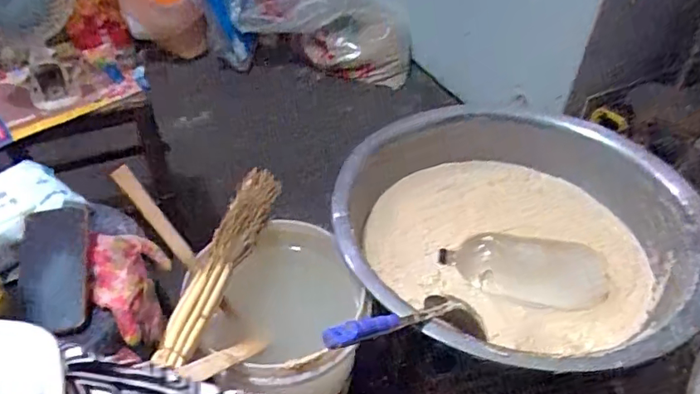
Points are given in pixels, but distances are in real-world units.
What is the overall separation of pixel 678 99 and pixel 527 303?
2.772 feet

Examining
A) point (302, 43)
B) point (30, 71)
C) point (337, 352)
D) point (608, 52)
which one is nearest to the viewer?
point (337, 352)

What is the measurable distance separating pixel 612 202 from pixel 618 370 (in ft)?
2.271

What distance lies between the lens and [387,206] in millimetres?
962

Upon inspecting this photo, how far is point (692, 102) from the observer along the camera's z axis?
136.0cm

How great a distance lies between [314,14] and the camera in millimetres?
1761

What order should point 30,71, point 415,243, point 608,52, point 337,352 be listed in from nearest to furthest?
point 337,352 → point 415,243 → point 30,71 → point 608,52

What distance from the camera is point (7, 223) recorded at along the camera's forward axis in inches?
24.09

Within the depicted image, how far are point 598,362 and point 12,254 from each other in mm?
714

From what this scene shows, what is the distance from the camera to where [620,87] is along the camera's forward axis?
53.40 inches

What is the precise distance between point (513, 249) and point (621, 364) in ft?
0.818

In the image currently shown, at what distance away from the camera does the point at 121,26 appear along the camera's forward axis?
1.886m

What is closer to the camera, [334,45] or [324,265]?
[324,265]

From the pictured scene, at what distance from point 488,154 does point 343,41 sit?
795 millimetres

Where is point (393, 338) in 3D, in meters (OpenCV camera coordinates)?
(0.053, 0.174, 0.644)

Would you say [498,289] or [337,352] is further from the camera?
[498,289]

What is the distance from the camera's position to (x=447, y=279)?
2.721 feet

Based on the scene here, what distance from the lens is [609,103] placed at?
54.31 inches

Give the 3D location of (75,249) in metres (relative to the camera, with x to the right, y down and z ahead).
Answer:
(-0.342, 0.065, 0.624)

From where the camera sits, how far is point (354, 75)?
1830mm

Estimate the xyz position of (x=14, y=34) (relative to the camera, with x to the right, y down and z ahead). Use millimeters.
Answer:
(-682, -331, 1030)

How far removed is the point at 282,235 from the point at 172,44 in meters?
1.407

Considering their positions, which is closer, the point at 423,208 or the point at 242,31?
the point at 423,208
